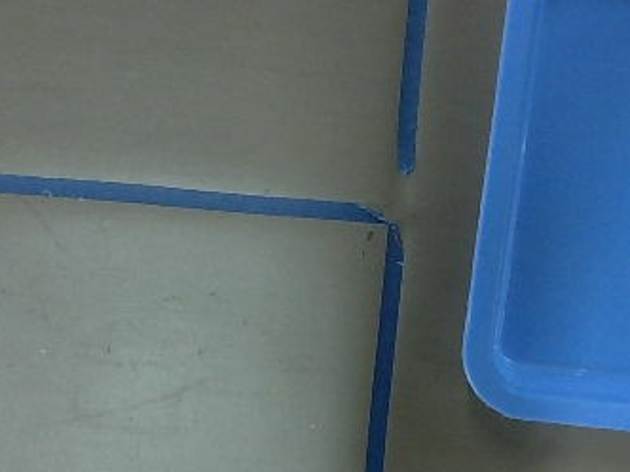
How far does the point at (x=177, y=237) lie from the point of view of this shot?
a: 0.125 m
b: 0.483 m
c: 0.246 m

b: 0.483 m

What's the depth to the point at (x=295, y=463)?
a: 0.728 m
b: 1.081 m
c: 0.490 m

c: 0.490 m

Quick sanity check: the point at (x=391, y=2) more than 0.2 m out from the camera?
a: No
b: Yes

b: Yes

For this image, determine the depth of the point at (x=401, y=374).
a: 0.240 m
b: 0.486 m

b: 0.486 m

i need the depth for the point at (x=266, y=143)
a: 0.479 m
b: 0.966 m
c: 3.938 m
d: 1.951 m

a: 0.479 m

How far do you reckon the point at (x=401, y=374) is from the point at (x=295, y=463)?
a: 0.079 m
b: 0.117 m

a: 0.079 m

